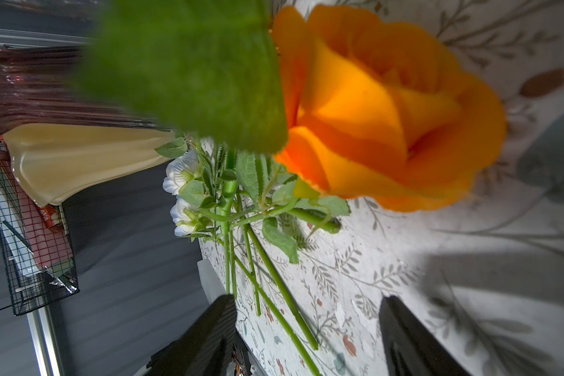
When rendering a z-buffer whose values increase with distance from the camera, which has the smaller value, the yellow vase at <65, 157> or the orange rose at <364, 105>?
The orange rose
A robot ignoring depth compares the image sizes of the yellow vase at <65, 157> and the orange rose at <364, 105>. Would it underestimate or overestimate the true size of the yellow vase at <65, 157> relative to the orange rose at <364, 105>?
Underestimate
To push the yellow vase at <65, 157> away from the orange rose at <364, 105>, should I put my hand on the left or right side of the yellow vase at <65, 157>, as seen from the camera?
Right
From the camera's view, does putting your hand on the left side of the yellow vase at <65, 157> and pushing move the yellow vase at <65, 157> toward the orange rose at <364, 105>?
Yes
